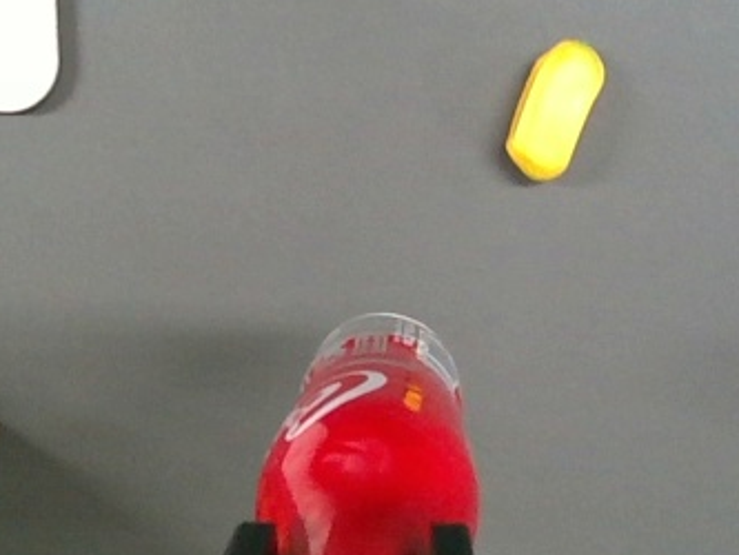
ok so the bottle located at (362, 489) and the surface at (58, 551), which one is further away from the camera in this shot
The surface at (58, 551) lies farther out.

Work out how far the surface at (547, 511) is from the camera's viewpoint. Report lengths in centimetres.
Roughly 60 centimetres from the viewpoint.

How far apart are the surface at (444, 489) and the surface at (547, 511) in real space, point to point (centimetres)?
Looks like 46 centimetres.

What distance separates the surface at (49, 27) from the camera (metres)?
0.54 metres, roughly.

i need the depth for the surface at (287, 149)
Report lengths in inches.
Somewhere near 22 inches.

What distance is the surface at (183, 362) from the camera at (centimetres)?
Depth: 59 centimetres.

